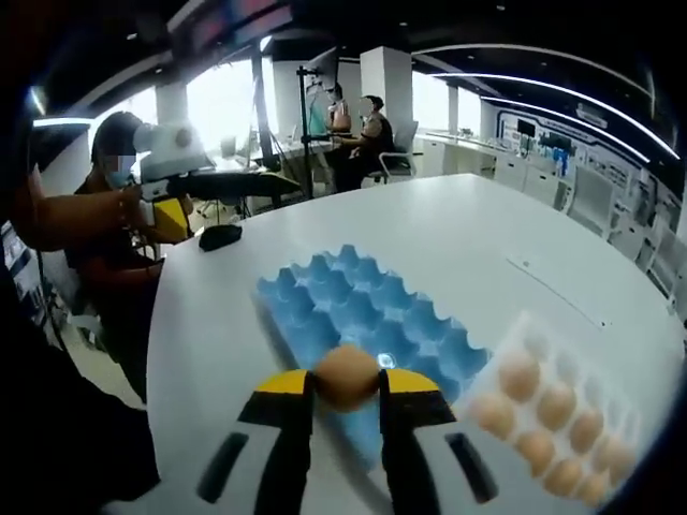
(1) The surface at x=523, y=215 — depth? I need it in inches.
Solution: 19.8 inches.
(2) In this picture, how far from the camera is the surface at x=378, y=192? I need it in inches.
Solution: 24.2 inches.
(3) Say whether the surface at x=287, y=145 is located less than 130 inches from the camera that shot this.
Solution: Yes.
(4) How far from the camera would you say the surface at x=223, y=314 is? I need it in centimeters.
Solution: 26.1 centimeters.
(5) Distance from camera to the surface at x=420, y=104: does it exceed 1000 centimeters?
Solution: No.
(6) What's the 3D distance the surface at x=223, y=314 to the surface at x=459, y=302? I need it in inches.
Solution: 12.2 inches.
